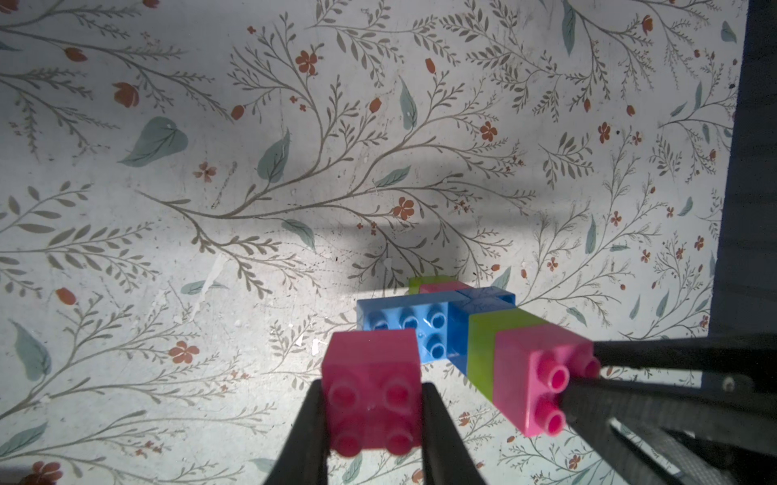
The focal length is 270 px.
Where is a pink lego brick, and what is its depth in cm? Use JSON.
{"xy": [370, 367], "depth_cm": 8.4}
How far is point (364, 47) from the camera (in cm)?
17.9
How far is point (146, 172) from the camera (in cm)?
14.9
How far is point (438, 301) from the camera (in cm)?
14.6
